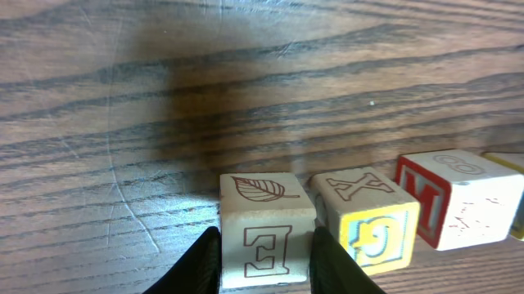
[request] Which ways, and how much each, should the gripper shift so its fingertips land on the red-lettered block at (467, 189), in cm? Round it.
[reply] 7 right; 2 up; 1 forward
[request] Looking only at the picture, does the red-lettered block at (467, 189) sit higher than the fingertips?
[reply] yes
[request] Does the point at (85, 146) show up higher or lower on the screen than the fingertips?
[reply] higher
